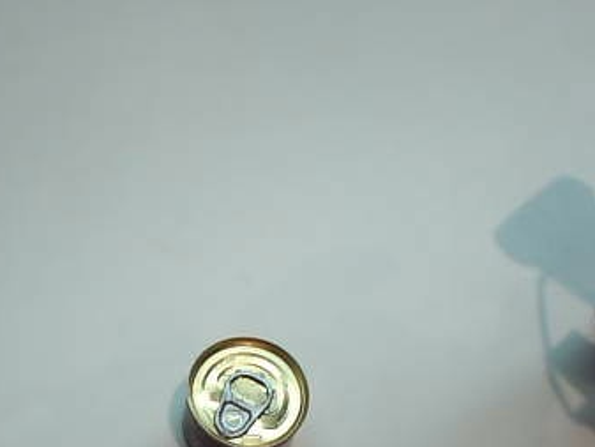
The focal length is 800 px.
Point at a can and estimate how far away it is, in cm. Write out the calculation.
Location: (249, 393)
Edge pixels: (188, 407), (308, 407)
Apparent size = 308 - 188 = 120 px
Real size ≈ 5.0 cm
Distance from the camera = focal length * real size / apparent size = 800 * 5.0 / 120 = 33.3 cm
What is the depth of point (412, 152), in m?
0.488
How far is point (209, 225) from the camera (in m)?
0.437
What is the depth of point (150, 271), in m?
0.416
